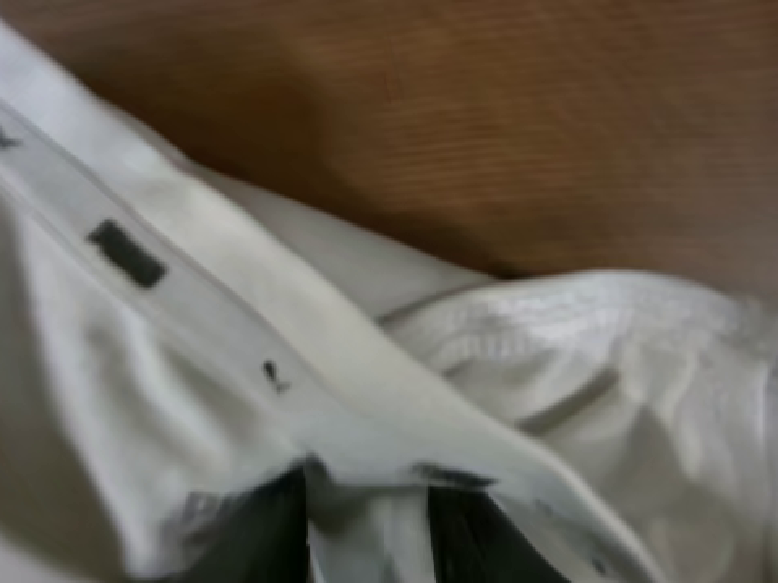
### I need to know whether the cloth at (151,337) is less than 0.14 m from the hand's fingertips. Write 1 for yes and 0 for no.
1

